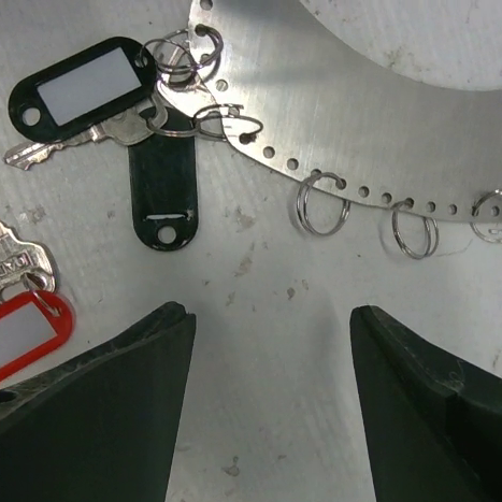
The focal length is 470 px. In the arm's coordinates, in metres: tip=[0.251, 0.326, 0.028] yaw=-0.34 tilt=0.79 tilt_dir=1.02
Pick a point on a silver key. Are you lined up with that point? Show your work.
Silver key: pixel (15, 258)
Spot straight below the gripper: (257, 300)
Error right in the picture ≈ -0.081 m
Error up in the picture ≈ 0.018 m
Picture right, in the arm's axes = (cos(yaw), sin(yaw)) = (cos(-0.34), sin(-0.34)) = (0.943, -0.333)
Picture up, in the arm's axes = (-sin(yaw), cos(yaw)) = (0.333, 0.943)
Move = error right × picture right + error up × picture up = -0.081 × (0.943, -0.333) + 0.018 × (0.333, 0.943) = (-0.070, 0.044) m
Target = tip + move = (0.251, 0.326) + (-0.070, 0.044) = (0.181, 0.370) m
Length of the move = √((-0.070)² + 0.044²) = 0.083 m
Lined up (within 0.02 m)? 0.083 ≥ 0.02, so no
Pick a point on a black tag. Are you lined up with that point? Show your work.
Black tag: pixel (62, 101)
Spot straight below the gripper: (257, 300)
Error right in the picture ≈ -0.065 m
Error up in the picture ≈ 0.068 m
Picture right, in the arm's axes = (cos(yaw), sin(yaw)) = (cos(-0.34), sin(-0.34)) = (0.943, -0.333)
Picture up, in the arm's axes = (-sin(yaw), cos(yaw)) = (0.333, 0.943)
Move = error right × picture right + error up × picture up = -0.065 × (0.943, -0.333) + 0.068 × (0.333, 0.943) = (-0.039, 0.086) m
Target = tip + move = (0.251, 0.326) + (-0.039, 0.086) = (0.212, 0.412) m
Length of the move = √((-0.039)² + 0.086²) = 0.094 m
Lined up (within 0.02 m)? 0.094 ≥ 0.02, so no
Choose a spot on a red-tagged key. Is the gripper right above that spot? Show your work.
Red-tagged key: pixel (25, 328)
Spot straight below the gripper: (257, 300)
Error right in the picture ≈ -0.080 m
Error up in the picture ≈ -0.006 m
Picture right, in the arm's axes = (cos(yaw), sin(yaw)) = (cos(-0.34), sin(-0.34)) = (0.943, -0.333)
Picture up, in the arm's axes = (-sin(yaw), cos(yaw)) = (0.333, 0.943)
Move = error right × picture right + error up × picture up = -0.080 × (0.943, -0.333) + (-0.006) × (0.333, 0.943) = (-0.077, 0.021) m
Target = tip + move = (0.251, 0.326) + (-0.077, 0.021) = (0.174, 0.347) m
Length of the move = √((-0.077)² + 0.021²) = 0.080 m
Lined up (within 0.02 m)? 0.080 ≥ 0.02, so no
